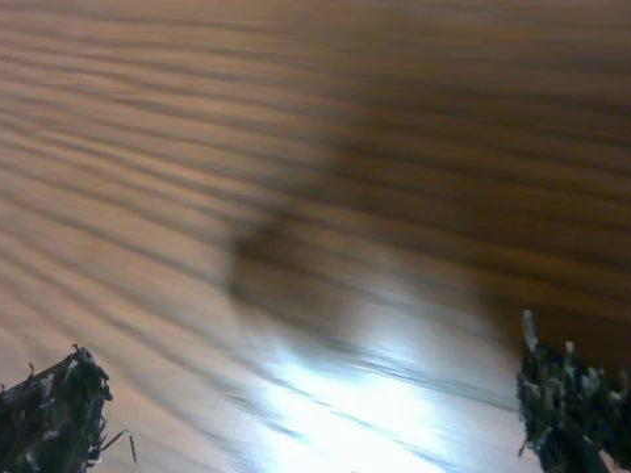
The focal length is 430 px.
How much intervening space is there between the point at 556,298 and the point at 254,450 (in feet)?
0.303

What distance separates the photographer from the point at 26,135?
0.148m

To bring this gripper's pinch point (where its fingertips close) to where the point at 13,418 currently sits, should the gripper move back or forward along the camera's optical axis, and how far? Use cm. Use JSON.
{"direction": "back", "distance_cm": 2.5}

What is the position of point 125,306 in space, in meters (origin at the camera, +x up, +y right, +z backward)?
(-0.023, -0.062, -0.138)

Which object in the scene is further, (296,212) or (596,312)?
(296,212)

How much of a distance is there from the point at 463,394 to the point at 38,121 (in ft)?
0.520

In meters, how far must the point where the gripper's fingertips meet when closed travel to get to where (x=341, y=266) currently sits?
0.032

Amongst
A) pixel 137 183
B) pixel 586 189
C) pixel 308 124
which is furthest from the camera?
pixel 137 183

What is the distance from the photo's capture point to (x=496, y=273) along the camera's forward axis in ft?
0.318

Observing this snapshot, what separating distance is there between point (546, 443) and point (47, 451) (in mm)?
95

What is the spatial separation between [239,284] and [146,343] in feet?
0.137

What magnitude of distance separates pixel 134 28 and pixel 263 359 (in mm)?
106

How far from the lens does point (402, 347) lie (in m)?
0.106

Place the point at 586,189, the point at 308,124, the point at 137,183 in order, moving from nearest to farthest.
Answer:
1. the point at 586,189
2. the point at 308,124
3. the point at 137,183

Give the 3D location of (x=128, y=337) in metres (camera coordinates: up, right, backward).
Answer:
(-0.033, -0.062, -0.139)

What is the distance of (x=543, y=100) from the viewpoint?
90 mm

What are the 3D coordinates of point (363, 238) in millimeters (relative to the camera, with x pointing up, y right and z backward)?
(0, 12, -107)

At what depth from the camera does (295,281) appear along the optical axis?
0.115 meters

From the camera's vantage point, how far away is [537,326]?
95mm

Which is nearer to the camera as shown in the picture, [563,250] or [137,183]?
[563,250]

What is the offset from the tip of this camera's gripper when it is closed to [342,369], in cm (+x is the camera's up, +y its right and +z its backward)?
(-0.1, 1.0, -1.8)

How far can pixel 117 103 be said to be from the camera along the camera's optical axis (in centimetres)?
13.1

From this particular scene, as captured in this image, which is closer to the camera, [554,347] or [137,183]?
[554,347]

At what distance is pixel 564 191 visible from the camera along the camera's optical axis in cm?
9.1

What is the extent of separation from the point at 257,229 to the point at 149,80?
5.7cm

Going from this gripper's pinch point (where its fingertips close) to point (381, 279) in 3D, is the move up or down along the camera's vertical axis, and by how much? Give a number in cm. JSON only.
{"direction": "up", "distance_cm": 2.4}

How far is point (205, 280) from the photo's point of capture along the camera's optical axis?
12.6 cm
